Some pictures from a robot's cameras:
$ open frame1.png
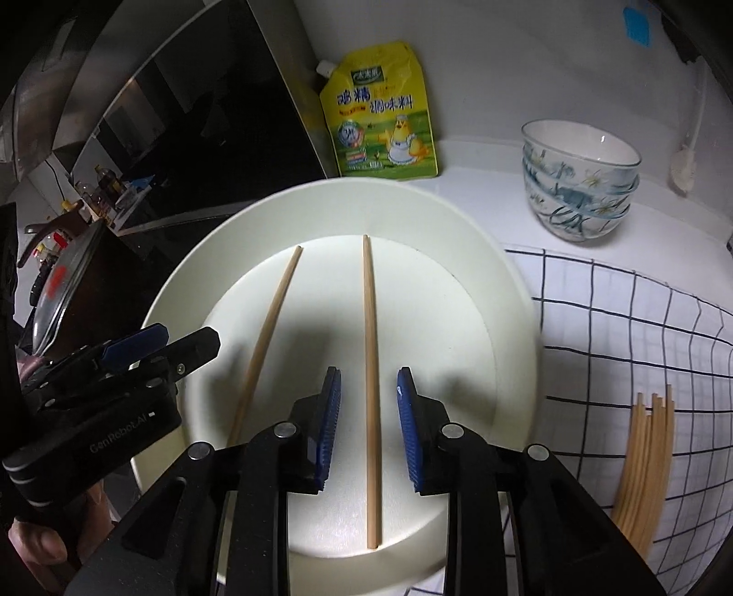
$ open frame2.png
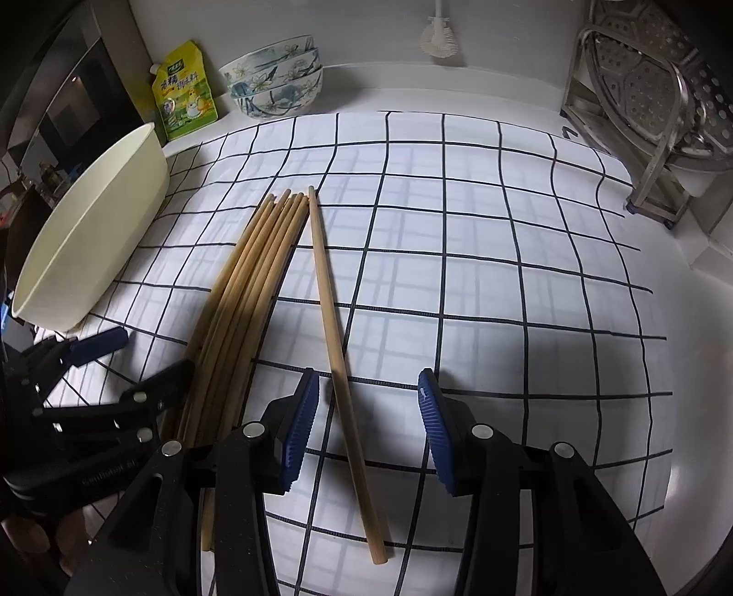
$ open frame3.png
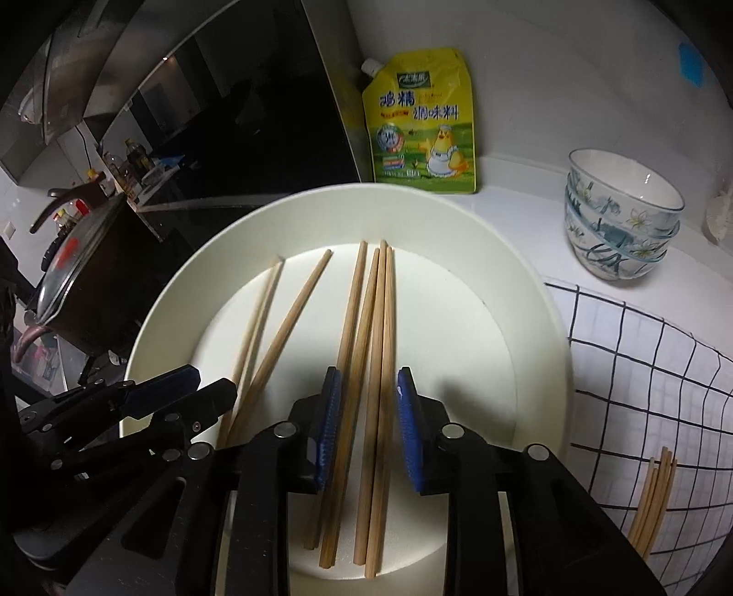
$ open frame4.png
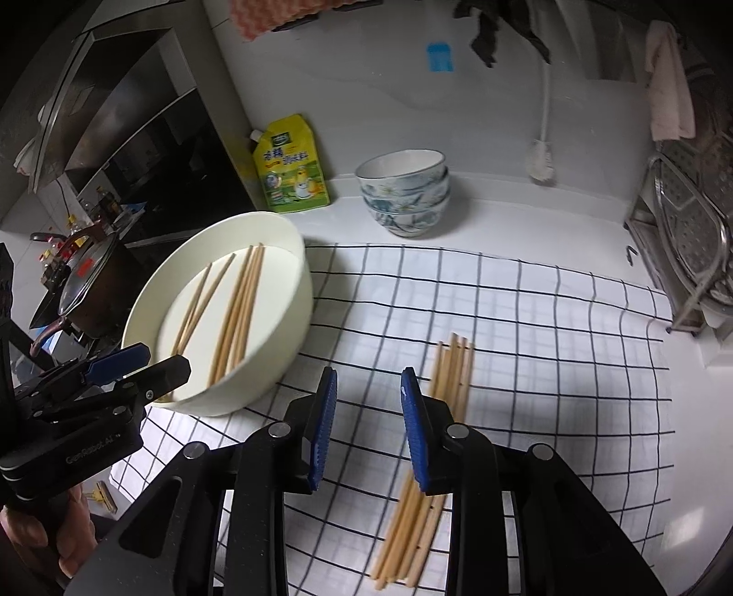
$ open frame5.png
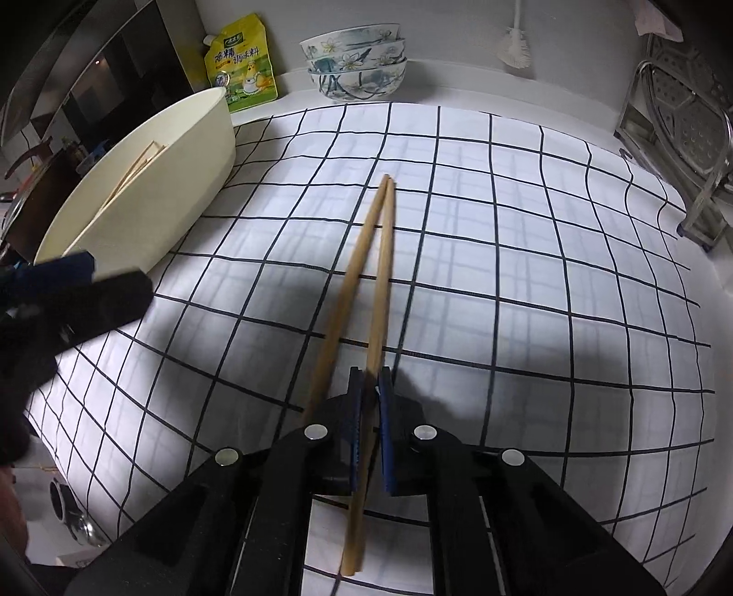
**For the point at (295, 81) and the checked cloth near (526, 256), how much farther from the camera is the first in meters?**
0.177 m

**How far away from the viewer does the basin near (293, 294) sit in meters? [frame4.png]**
0.249 m

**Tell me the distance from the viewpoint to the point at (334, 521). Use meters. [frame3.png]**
0.130 m

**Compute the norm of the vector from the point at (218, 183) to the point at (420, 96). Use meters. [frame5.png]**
0.274 m

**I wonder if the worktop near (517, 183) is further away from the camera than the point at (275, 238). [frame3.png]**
yes

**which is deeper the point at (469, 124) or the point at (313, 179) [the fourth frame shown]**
the point at (313, 179)

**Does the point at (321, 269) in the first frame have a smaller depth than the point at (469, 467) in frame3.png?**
no

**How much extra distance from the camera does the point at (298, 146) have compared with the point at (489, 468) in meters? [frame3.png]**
0.226 m

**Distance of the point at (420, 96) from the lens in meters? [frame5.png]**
0.283 m

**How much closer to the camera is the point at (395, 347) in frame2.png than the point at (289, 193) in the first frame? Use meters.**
0.083 m

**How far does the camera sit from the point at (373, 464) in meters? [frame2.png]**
0.116 m

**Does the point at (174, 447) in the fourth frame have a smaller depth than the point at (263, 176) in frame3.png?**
yes

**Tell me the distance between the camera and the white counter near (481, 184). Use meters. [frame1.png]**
0.293 m

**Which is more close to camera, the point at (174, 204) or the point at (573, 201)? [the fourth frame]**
the point at (573, 201)

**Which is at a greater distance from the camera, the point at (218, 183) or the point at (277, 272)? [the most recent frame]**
the point at (218, 183)

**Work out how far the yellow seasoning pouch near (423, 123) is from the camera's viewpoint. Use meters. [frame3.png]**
0.260 m

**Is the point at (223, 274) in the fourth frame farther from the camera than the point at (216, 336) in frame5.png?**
yes

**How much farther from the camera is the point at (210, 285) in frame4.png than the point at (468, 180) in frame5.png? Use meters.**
0.190 m

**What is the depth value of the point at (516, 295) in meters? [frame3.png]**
0.147 m

